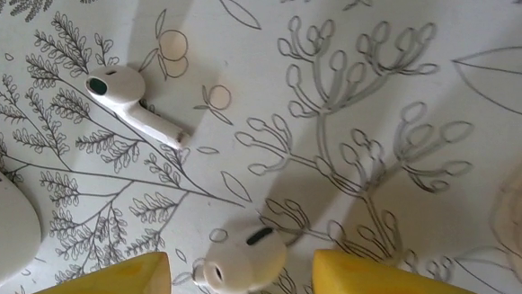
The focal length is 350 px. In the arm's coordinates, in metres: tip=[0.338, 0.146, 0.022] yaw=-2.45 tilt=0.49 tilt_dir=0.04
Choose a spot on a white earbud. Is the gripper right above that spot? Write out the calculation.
White earbud: at (132, 97)
Spot straight below the gripper: (241, 268)
Error right in the picture ≈ -0.030 m
Error up in the picture ≈ 0.045 m
Picture right, in the arm's axes = (cos(yaw), sin(yaw)) = (cos(-2.45), sin(-2.45)) = (-0.770, -0.638)
Picture up, in the arm's axes = (-sin(yaw), cos(yaw)) = (0.638, -0.770)
Move = error right × picture right + error up × picture up = -0.030 × (-0.770, -0.638) + 0.045 × (0.638, -0.770) = (0.052, -0.016) m
New position = tip + move = (0.338, 0.146) + (0.052, -0.016) = (0.390, 0.130) m
Distance to move = √(0.052² + (-0.016)²) = 0.054 m
Lined up (within 0.02 m)? 0.054 ≥ 0.02, so no
